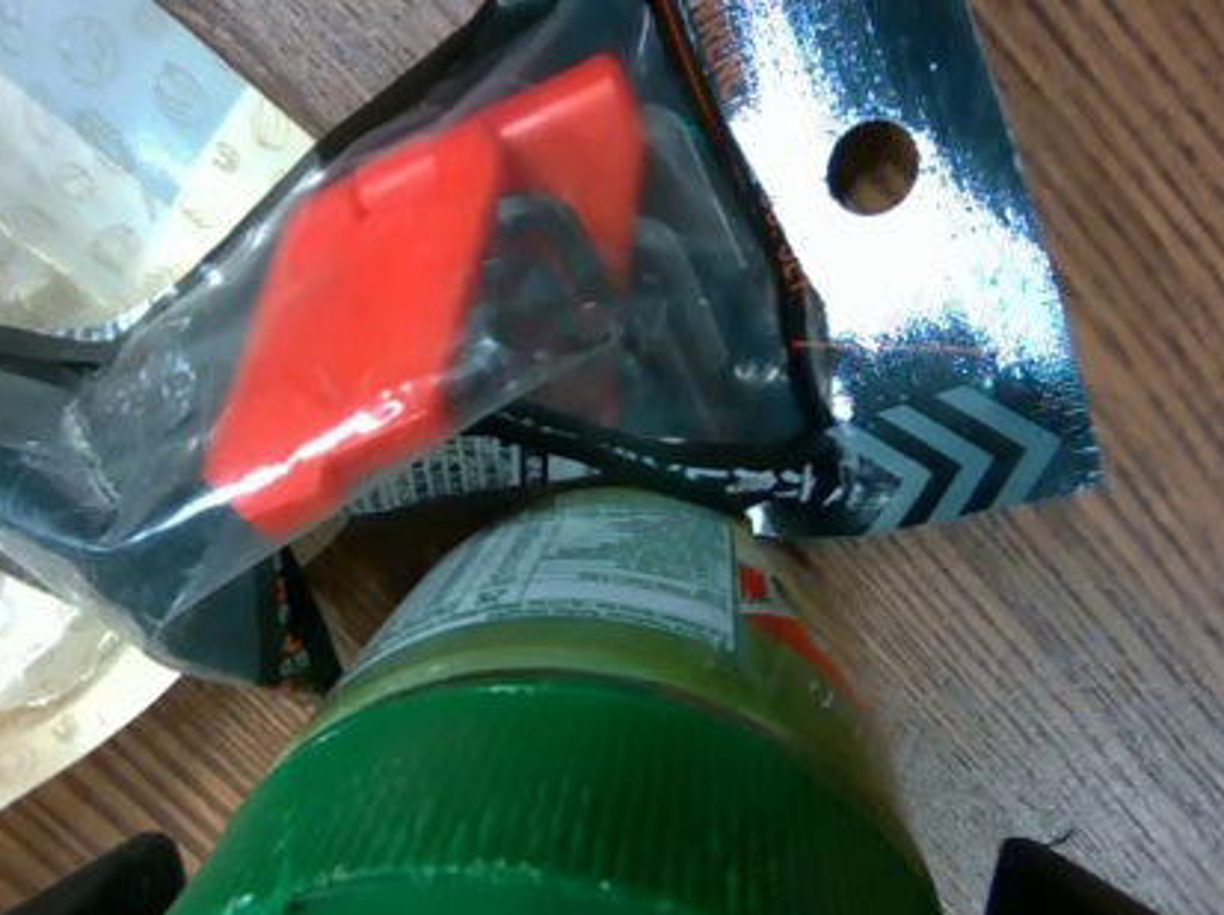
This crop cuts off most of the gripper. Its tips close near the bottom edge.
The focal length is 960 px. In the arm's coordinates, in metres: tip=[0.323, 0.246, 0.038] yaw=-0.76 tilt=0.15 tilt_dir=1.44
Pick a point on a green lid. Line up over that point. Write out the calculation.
Green lid: at (540, 875)
Spot straight below the gripper: (617, 670)
Error right in the image ~ 0.001 m
Error up in the image ~ 0.025 m (as if seen from straight overhead; perspective puts the point's pixel below the landing spot)
Image right, in the arm's axes = (cos(yaw), sin(yaw)) = (cos(-0.76), sin(-0.76)) = (0.725, -0.689)
Image up, in the arm's axes = (-sin(yaw), cos(yaw)) = (0.689, 0.725)
Move = error right * image right + error up * image up = 0.001 * (0.725, -0.689) + 0.025 * (0.689, 0.725) = (0.018, 0.017) m
New position = tip + move = (0.323, 0.246) + (0.018, 0.017) = (0.341, 0.263) m
Distance to move = sqrt(0.018**2 + 0.017**2) = 0.025 m
Lined up before the move (within 0.02 m)? 0.025 >= 0.02, so no
